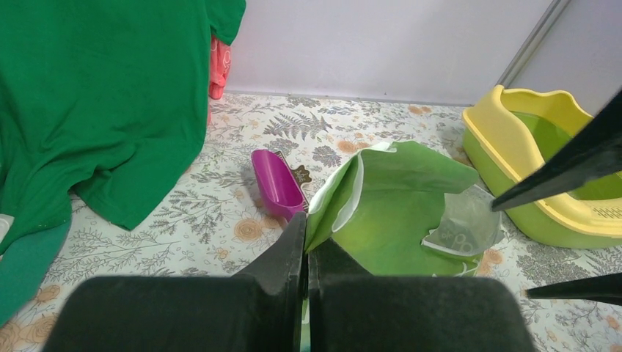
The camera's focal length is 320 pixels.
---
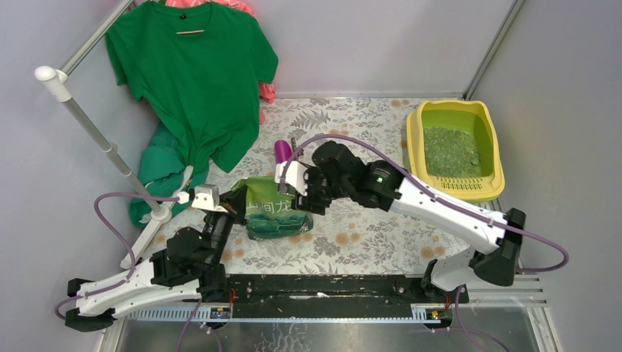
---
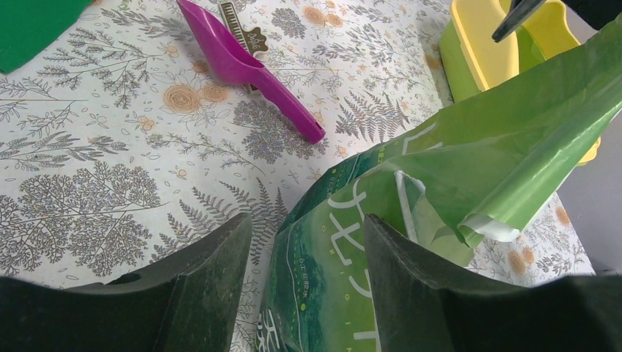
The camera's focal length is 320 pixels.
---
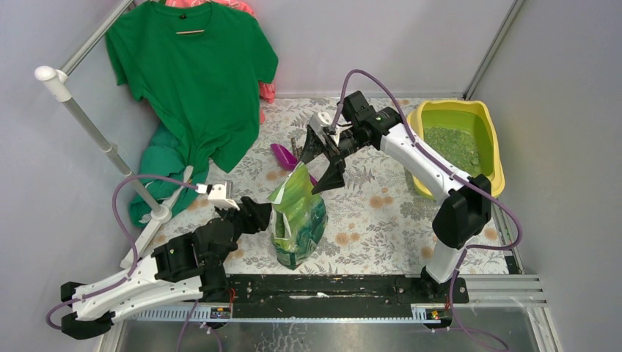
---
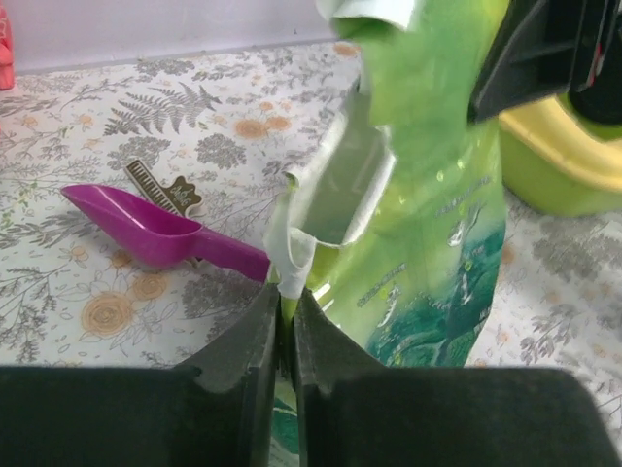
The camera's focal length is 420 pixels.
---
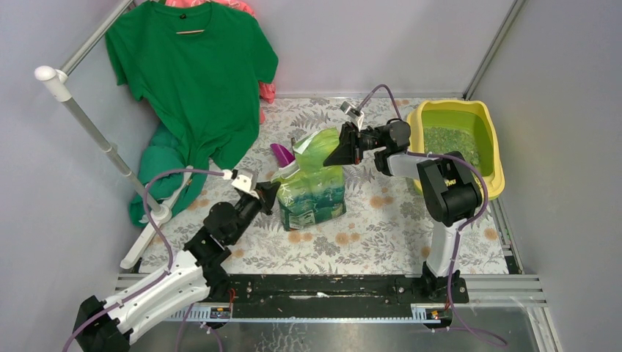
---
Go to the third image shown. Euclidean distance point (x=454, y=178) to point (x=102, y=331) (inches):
4.5
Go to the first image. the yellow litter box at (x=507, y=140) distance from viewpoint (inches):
23.0
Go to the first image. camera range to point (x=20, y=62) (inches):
14.7
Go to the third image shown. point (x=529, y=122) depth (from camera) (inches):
4.5
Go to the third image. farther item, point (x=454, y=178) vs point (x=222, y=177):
point (x=222, y=177)
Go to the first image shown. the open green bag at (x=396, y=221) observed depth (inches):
6.8
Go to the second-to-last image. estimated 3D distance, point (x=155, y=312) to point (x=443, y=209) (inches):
9.8
